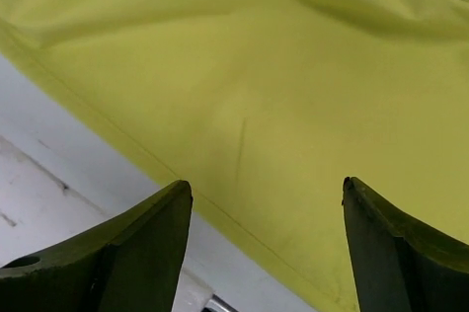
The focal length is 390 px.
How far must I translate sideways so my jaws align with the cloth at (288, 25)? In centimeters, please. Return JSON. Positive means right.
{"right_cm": 1.2}
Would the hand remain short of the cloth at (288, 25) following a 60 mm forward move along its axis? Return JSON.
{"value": true}
